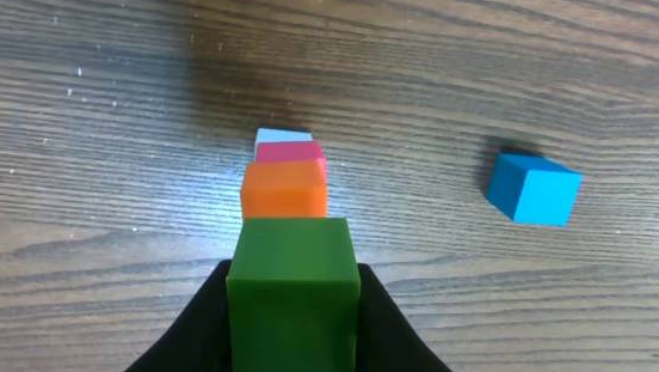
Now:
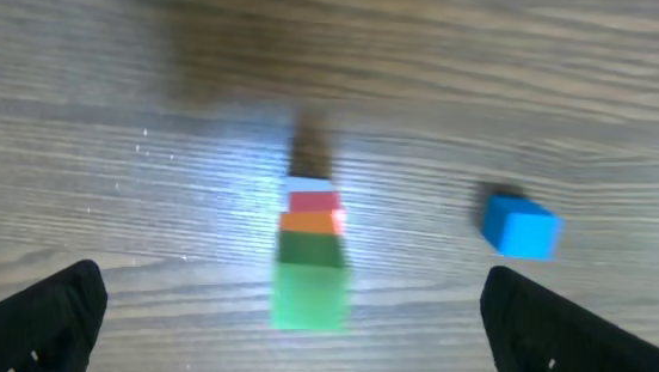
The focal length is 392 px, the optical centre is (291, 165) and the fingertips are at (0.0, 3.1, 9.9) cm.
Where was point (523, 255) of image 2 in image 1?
[539, 223]
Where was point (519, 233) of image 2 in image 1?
[538, 193]
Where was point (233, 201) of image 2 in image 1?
[192, 159]
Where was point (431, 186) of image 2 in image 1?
[430, 140]
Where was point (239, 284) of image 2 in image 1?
[201, 260]
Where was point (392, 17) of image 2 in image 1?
out of view
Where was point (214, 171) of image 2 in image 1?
[167, 122]
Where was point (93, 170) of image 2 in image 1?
[14, 120]
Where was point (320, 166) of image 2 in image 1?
[297, 116]
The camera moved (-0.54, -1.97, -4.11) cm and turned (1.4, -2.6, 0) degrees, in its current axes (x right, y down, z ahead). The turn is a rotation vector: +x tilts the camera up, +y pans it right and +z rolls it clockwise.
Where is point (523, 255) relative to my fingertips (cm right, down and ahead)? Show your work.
Same point in image 1: (539, 223)
Lens distortion: small
Without the rotation = (539, 223) rotated by (-1.4, 2.6, 0) degrees = (566, 235)
Parallax in x = 566 − 523 = 43 px
Pixels from centre = 566 − 291 = 275 px
Depth = (focal length × move right − pixels from centre × move ahead) / parallax = (392 × (-0.54) − 275 × (-4.11)) / 43 = (-211.68 − (-1130.25)) / 43 = 918.57 / 43 = 21.4 cm
Right of the camera = (x − centre x) × depth / focal length = (523 − 291) × 21.4 / 392 = 12.7 cm
Down from the camera = (y − centre y) × depth / focal length = (255 − 165) × 21.4 / 392 = 4.9 cm
From the fingertips = (right, down, depth) − fingertips = (12.7, 4.9, 21.4) − (0.0, 3.1, 9.9) = (12.7, 1.8, 11.5) cm
Would the fingertips close on that exact spot? no
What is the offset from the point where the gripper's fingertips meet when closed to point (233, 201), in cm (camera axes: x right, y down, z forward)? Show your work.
Same point in image 1: (192, 159)
Lens distortion: small
Without the rotation = (192, 159) rotated by (-1.4, 2.6, 0) degrees = (211, 169)
Parallax in y = 169 − 201 = -32 px
Pixels from centre = 169 − 165 = 4 px
Depth = (focal length × move down − pixels from centre × move ahead) / parallax = (392 × (-1.97) − 4 × (-4.11)) / (-32) = (-772.24 − (-16.44)) / (-32) = -755.8 / (-32) = 23.6 cm
Right of the camera = (x − centre x) × depth / focal length = (233 − 291) × 23.6 / 392 = -3.5 cm
Down from the camera = (y − centre y) × depth / focal length = (201 − 165) × 23.6 / 392 = 2.2 cm
From the fingertips = (right, down, depth) − fingertips = (-3.5, 2.2, 23.6) − (0.0, 3.1, 9.9) = (-3.5, -0.9, 13.7) cm
Would the fingertips close on that exact spot? no
